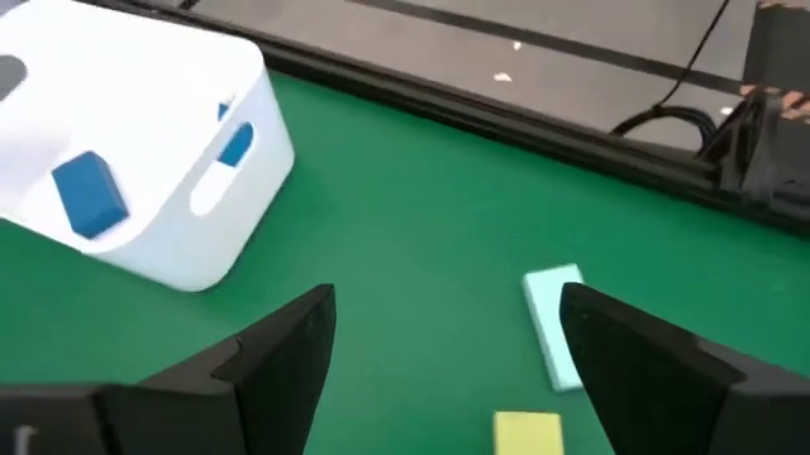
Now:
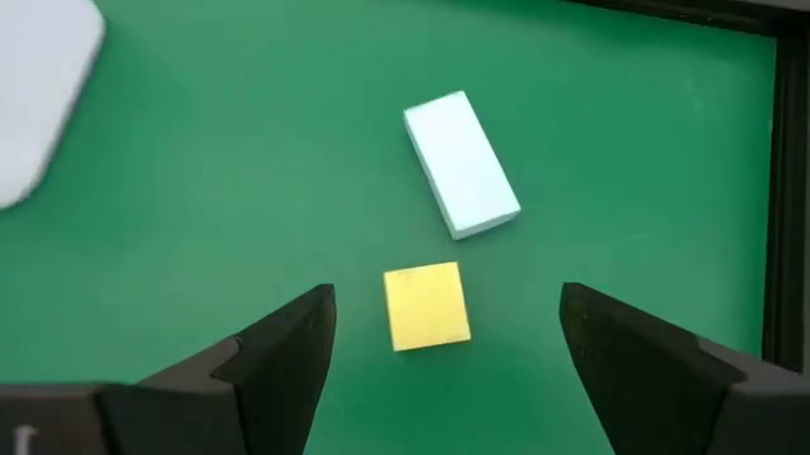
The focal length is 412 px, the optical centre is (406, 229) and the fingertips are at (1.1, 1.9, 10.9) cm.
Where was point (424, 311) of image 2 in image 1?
[526, 450]
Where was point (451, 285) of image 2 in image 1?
[552, 433]
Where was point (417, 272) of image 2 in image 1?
[522, 415]
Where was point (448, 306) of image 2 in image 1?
[548, 451]
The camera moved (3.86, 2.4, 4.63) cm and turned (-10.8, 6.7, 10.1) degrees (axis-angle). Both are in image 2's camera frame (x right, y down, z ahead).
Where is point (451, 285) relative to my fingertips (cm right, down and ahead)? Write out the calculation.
Match in image 1: (552, 433)
Lens distortion: small
With the camera's turn undone = (552, 433) rotated by (10.8, -6.7, -10.1) degrees = (516, 317)
Shift in x = 516 - 451 = 65 px
Pixels from centre = 516 - 406 = 110 px
Depth = (focal length * move right - pixels from centre * move ahead) / shift = (412 * 3.86 - 110 * 4.63) / 65 = (1590.32 - 509.3) / 65 = 1081.02 / 65 = 16.6 cm
Right of the camera = (x - centre x) * depth / focal length = (451 - 406) * 16.6 / 412 = 1.8 cm
Down from the camera = (y - centre y) * depth / focal length = (285 - 229) * 16.6 / 412 = 2.3 cm
Offset = (right, down, depth) - fingertips = (1.8, 2.3, 16.6) - (1.1, 1.9, 10.9) = (0.7, 0.4, 5.7) cm
Would the fingertips close on that exact spot? no
